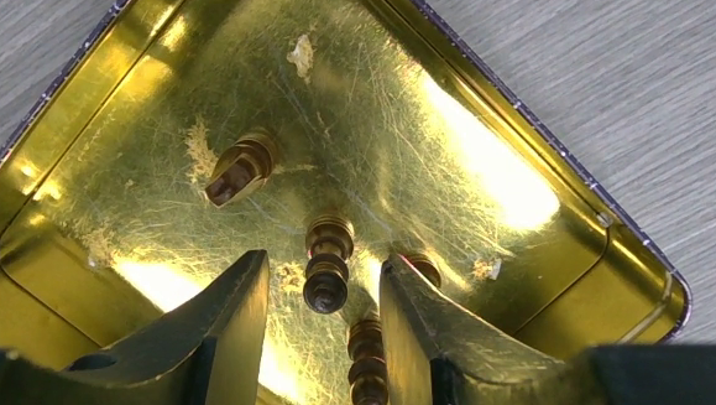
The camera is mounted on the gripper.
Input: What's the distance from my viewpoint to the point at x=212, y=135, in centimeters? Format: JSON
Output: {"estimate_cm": 18.5}
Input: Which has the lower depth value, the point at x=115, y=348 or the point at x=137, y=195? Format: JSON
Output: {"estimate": "point at x=115, y=348"}
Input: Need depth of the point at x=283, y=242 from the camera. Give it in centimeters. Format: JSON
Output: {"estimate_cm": 19.7}
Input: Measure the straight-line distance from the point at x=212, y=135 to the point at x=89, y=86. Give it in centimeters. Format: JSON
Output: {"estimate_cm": 4.4}
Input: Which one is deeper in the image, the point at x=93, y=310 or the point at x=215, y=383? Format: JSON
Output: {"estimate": "point at x=93, y=310"}
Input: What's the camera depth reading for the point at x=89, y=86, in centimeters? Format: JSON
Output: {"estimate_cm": 17.6}
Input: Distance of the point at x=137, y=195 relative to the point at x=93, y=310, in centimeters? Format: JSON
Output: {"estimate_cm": 5.2}
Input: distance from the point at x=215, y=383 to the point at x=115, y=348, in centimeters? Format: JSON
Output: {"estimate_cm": 1.6}
